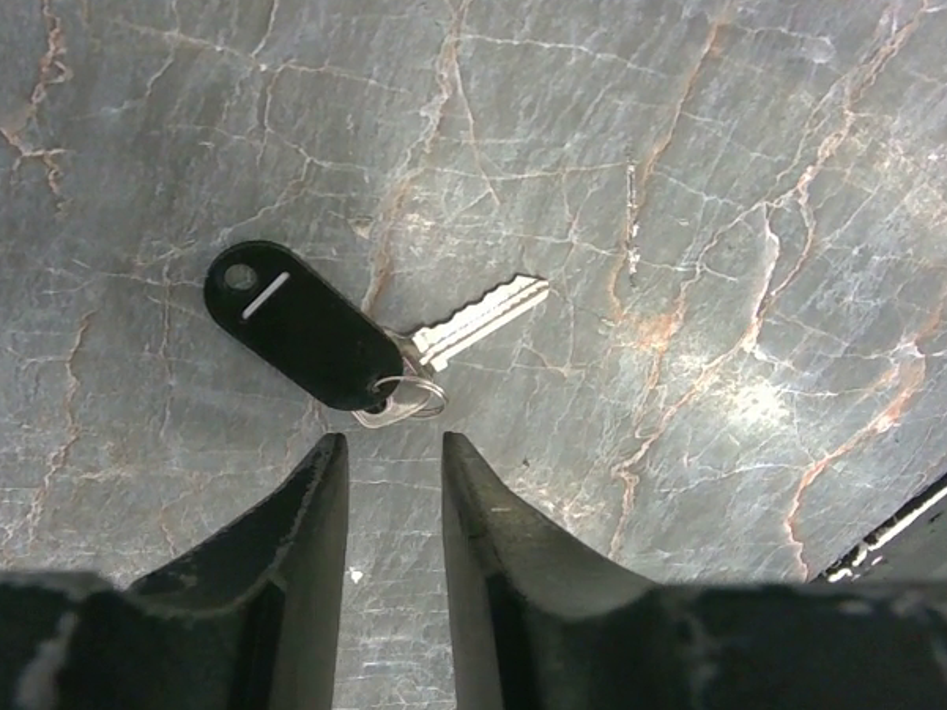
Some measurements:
Question: Find the key and give the pixel. If something is missing from the image, reply unknown.
Answer: x=484, y=310

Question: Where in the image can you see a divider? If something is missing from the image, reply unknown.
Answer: unknown

Question: So how long's the black tag in metres? Reply in plain English. If something is missing from the image, reply unknown.
Answer: Estimated 0.048 m.

